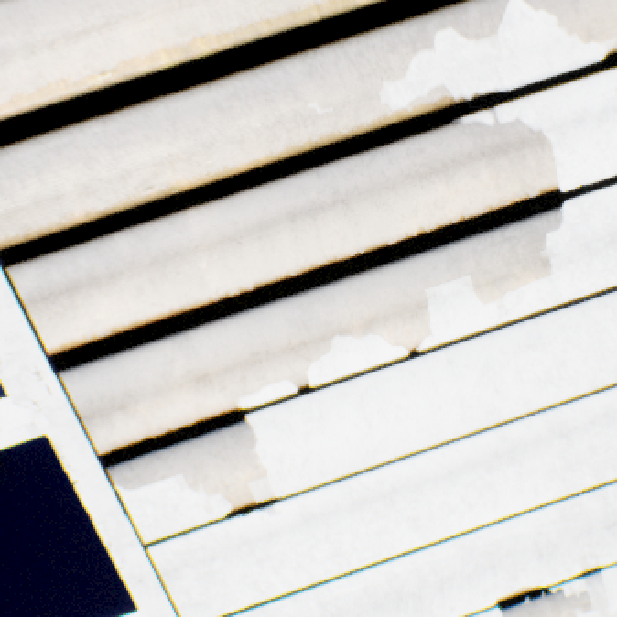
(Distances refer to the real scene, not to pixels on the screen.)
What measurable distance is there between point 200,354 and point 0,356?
38 centimetres

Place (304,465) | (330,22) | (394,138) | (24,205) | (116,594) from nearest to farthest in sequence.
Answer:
(330,22), (394,138), (24,205), (304,465), (116,594)

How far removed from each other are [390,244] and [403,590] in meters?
0.85

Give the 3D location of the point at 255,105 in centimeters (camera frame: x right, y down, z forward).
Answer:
(-10, -38, 106)

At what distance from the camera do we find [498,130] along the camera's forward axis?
3.50 feet

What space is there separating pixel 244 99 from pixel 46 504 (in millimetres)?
4275

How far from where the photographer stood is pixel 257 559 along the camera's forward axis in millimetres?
1468

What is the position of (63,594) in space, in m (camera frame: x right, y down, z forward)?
(-1.29, 1.49, 3.74)

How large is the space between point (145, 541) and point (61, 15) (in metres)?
1.09

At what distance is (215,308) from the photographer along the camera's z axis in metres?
1.22

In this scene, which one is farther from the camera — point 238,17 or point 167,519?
point 167,519

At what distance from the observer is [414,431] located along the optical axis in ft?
4.38

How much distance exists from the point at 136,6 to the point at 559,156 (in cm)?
84

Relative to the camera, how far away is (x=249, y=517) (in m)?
1.42

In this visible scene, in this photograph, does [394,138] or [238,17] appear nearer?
[238,17]

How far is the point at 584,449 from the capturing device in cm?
135

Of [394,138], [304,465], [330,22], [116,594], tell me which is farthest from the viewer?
[116,594]

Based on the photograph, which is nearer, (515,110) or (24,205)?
(515,110)

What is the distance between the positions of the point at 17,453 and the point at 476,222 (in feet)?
17.4

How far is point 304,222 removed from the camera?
115 centimetres

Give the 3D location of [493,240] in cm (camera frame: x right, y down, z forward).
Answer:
(38, -14, 116)

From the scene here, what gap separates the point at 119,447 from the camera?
135 cm

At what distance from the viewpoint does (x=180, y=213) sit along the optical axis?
45.1 inches
